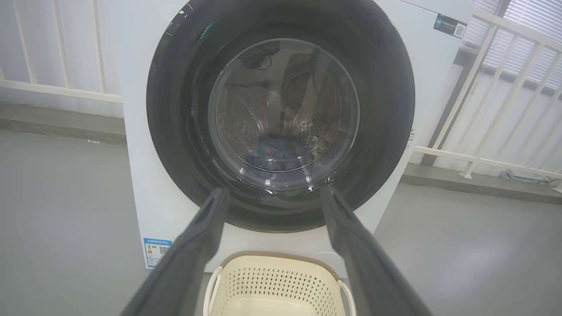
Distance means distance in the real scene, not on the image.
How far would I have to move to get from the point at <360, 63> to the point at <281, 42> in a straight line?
It comes to 13.8 cm.
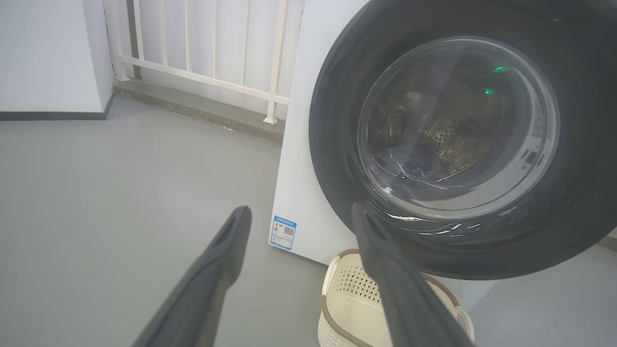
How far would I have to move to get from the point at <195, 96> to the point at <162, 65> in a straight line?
It comes to 25.0 cm.
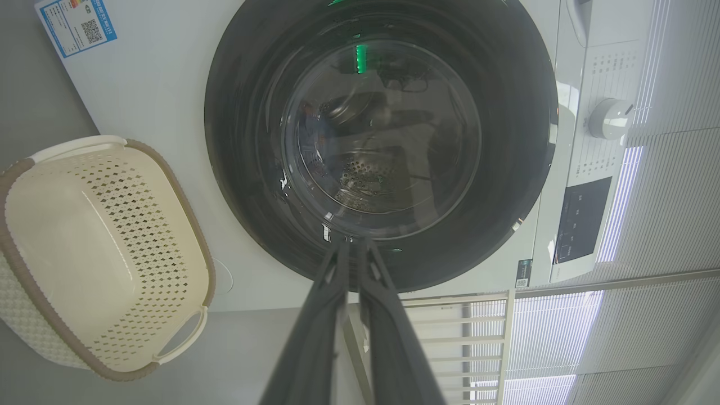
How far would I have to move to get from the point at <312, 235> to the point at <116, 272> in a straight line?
It comes to 34.3 cm.
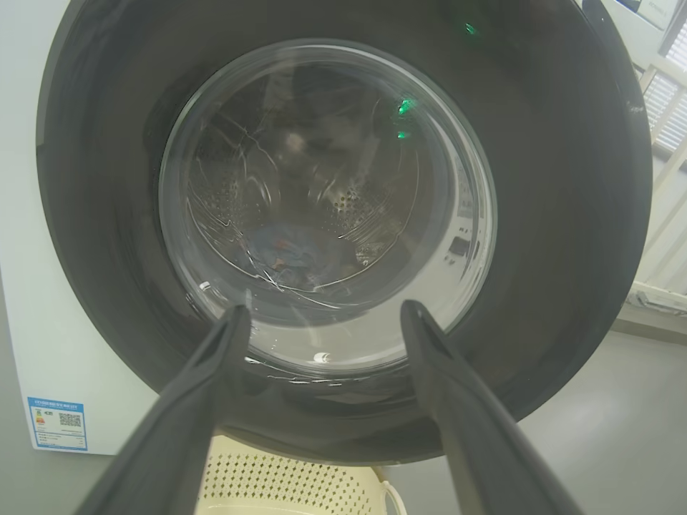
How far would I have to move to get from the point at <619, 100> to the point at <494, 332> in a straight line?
It comes to 18.7 cm.
